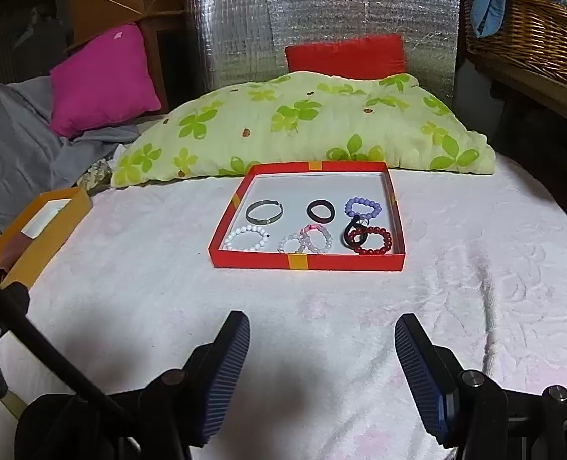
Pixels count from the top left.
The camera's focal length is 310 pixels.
From where the picture was taken, the spot at (197, 198) is about 61.2 cm away.
Measured from the camera, the spot at (552, 269) is 34.8 cm away.
For the spot at (327, 405) versus the spot at (324, 265), the deeper object is the spot at (324, 265).
The range from the camera to the spot at (510, 329) is 29.0 cm.
Out of the spot at (422, 263) and the spot at (259, 368), the one further from the camera is the spot at (422, 263).
The vector from the spot at (324, 265) to the spot at (552, 269) has a length of 36.9 cm.
